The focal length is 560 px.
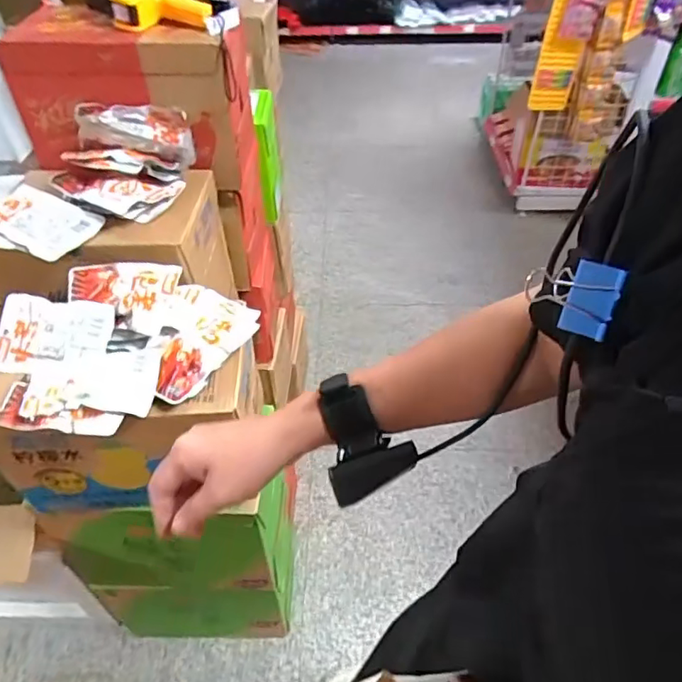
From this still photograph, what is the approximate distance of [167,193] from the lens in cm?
76.6

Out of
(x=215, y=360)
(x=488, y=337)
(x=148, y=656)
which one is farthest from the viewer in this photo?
(x=148, y=656)

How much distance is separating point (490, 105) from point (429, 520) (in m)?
1.970

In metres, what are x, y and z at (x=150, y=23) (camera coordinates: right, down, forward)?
(-0.263, -0.439, 0.753)

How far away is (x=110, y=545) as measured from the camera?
89.8 centimetres

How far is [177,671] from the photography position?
117.7 centimetres

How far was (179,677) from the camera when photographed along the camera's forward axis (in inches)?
46.05

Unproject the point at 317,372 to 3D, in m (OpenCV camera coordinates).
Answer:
(-0.071, 0.096, 1.735)

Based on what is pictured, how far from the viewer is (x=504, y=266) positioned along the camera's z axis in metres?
1.982

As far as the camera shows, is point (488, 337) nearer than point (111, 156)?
Yes

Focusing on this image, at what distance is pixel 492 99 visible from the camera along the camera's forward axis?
2496 millimetres

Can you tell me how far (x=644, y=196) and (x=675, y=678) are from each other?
0.587ft

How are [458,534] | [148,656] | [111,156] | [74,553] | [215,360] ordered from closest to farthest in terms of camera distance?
1. [215,360]
2. [111,156]
3. [74,553]
4. [148,656]
5. [458,534]

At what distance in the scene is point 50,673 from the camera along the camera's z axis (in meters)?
1.181

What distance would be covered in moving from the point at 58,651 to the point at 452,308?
4.556 feet

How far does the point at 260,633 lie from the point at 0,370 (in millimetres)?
820

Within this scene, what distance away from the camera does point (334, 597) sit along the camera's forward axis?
1.269 meters

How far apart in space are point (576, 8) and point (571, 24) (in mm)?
62

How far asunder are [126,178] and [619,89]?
5.697 feet

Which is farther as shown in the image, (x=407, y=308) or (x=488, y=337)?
(x=407, y=308)

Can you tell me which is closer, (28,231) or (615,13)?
(28,231)

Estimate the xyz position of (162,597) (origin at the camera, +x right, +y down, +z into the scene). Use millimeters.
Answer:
(-330, 475, 1052)

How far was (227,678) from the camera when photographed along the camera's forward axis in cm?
117.4
